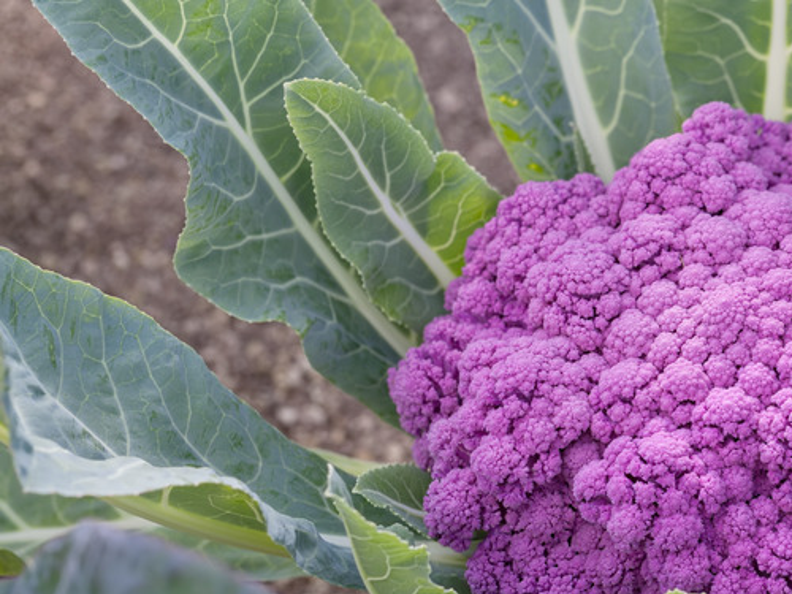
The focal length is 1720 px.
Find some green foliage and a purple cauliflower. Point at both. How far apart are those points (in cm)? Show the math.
Green foliage: pixel (388, 197), depth ≈ 50.9 cm
Purple cauliflower: pixel (708, 388), depth ≈ 47.9 cm
Difference across the image ≈ 10.9 cm
Depth difference = 50.9 − 47.9 = 3.0 cm
Straight-line distance = √(difference across the image² + depth difference²) = √(10.9² + 3.0²) = 11.3 cm
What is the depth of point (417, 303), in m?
0.538
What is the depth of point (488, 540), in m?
0.493
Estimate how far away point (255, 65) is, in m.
0.507
